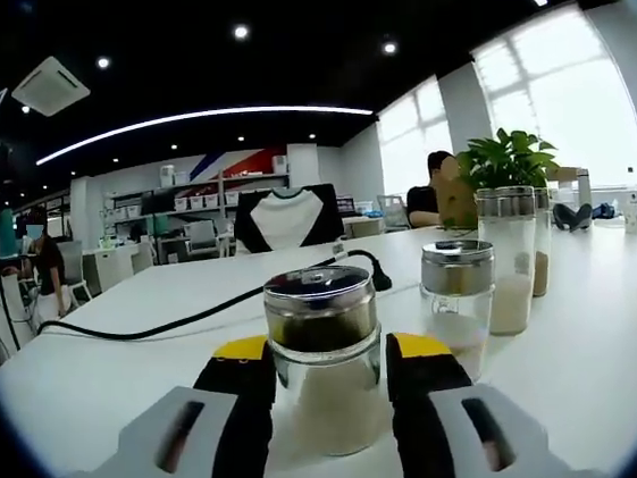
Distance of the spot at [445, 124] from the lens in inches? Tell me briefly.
The depth is 98.7 inches.
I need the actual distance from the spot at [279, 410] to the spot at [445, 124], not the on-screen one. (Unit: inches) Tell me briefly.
Around 130.2 inches.
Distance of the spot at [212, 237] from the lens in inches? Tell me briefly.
148.8 inches from the camera.
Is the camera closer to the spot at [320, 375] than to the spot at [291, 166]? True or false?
True.
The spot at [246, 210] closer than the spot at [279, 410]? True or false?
False.
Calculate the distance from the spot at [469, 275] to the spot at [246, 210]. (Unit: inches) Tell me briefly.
Somewhere around 39.2 inches.
